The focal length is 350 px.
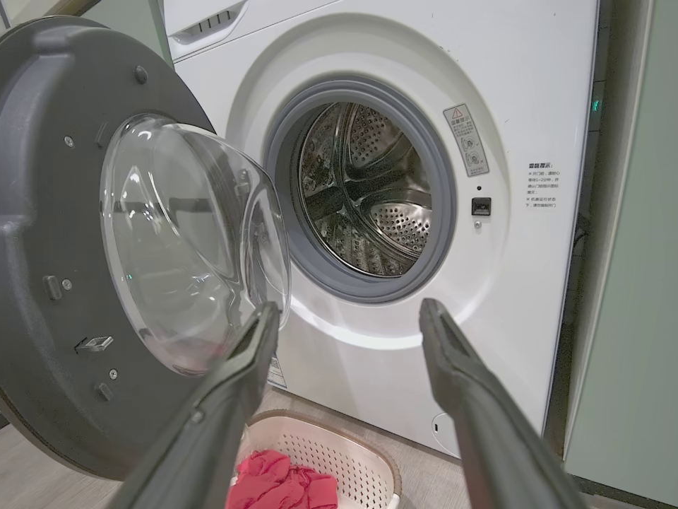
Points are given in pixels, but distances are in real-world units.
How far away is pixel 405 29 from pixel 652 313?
1.314 ft

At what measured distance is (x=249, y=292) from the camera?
0.382 meters

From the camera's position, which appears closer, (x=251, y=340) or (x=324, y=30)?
(x=251, y=340)

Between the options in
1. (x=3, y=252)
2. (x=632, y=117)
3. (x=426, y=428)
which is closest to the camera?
(x=3, y=252)

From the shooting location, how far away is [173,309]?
296 millimetres

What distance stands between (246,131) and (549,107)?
17.23 inches

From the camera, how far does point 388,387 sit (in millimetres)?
610

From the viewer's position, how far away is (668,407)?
0.374 metres

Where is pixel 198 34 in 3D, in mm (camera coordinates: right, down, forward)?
(-218, -340, 529)

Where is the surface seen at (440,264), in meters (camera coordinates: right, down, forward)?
(0.141, 0.016, 0.479)

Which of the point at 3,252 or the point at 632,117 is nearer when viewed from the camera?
the point at 3,252

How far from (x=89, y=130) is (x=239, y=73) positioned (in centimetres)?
32.0

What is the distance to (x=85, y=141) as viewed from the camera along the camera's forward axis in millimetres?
238

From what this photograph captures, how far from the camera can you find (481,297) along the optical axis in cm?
44.4

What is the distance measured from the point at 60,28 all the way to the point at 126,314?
211 millimetres

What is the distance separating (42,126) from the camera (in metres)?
0.206

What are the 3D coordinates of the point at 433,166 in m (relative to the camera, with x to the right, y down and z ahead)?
(0.115, -0.106, 0.419)

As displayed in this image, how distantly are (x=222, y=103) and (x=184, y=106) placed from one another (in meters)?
0.189

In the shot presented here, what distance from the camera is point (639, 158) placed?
0.305 metres

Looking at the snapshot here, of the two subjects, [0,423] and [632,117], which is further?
[0,423]

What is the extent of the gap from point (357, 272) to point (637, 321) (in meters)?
0.395

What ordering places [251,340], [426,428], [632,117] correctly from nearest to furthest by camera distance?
[251,340]
[632,117]
[426,428]

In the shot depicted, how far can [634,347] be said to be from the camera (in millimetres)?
370
